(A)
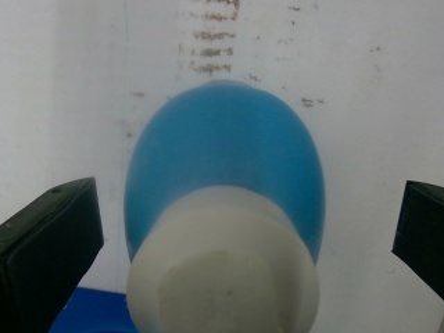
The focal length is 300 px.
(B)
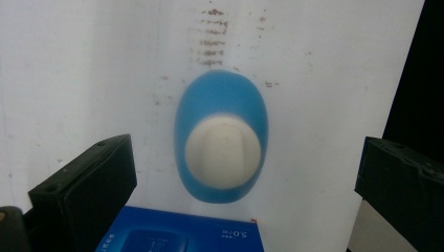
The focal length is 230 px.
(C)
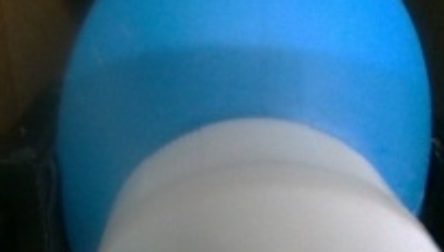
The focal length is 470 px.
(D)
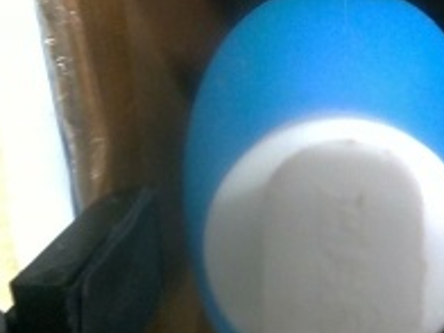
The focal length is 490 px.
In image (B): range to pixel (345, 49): 27 centimeters
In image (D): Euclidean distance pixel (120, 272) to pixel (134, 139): 4 centimeters
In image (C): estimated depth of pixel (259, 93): 7 centimeters
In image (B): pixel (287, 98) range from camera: 28 centimeters
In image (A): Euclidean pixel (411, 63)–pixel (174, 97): 17 centimeters
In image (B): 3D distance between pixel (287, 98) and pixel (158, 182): 20 centimeters
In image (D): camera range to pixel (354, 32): 8 centimeters
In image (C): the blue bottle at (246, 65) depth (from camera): 7 centimeters
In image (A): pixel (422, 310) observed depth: 27 centimeters
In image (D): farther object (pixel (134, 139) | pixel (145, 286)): pixel (134, 139)
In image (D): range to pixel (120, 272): 8 centimeters
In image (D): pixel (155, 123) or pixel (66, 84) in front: pixel (66, 84)
